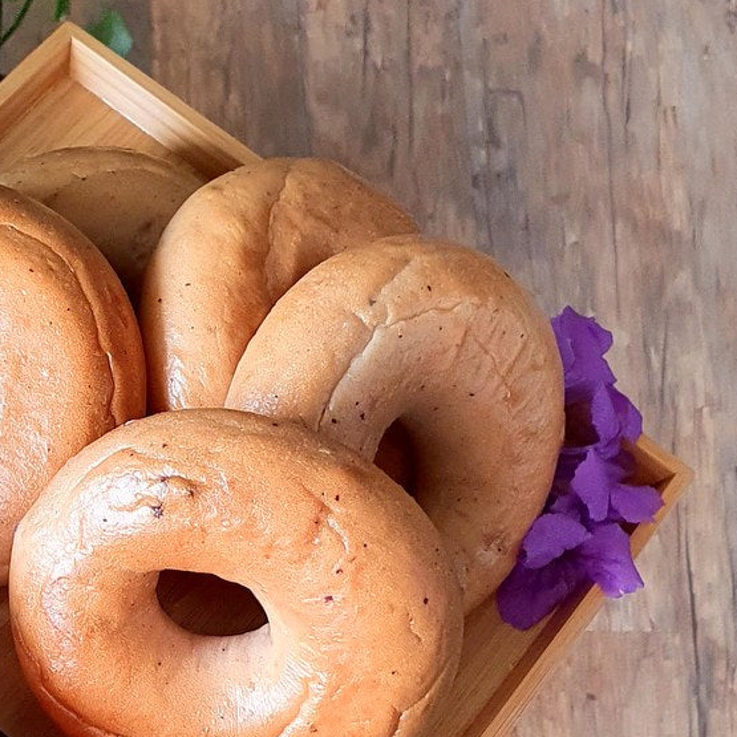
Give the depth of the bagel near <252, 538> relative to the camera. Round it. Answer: 49 cm.
